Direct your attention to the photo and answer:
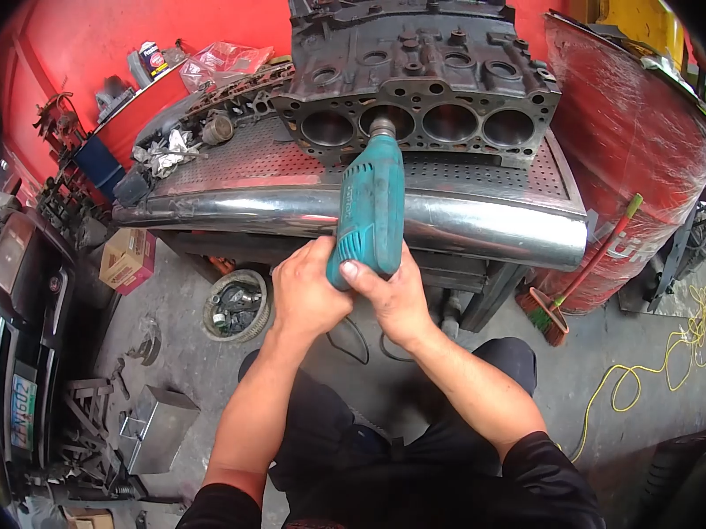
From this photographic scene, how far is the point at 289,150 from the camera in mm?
496

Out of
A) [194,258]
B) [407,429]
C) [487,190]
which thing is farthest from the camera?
[194,258]

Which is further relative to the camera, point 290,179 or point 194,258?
point 194,258

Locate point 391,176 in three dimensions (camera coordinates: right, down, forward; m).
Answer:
(0.039, -0.090, 0.267)

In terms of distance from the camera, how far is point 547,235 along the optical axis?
0.300m

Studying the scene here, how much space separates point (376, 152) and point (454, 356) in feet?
0.786

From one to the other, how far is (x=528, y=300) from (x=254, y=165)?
0.899m

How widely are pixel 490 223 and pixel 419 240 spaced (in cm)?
10.3

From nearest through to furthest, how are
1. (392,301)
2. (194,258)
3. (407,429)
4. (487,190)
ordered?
1. (392,301)
2. (487,190)
3. (407,429)
4. (194,258)

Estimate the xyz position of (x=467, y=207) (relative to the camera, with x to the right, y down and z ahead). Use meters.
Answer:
(0.154, -0.077, 0.336)

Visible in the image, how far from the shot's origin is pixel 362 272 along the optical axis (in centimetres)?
24.7

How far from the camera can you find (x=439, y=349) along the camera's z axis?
27.1cm

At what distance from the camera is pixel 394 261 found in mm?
250

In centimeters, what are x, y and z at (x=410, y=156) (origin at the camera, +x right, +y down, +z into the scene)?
(9.3, -17.5, 40.9)

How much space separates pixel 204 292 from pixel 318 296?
1.111 meters

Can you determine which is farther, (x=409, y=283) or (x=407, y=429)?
(x=407, y=429)

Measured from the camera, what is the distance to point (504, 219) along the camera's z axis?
0.318 meters

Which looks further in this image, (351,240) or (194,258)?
(194,258)

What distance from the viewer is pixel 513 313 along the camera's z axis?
32.44 inches

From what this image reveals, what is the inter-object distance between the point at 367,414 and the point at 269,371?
642 millimetres

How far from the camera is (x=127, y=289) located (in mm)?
1251

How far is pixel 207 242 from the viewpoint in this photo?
2.505 feet

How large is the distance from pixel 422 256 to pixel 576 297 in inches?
24.64
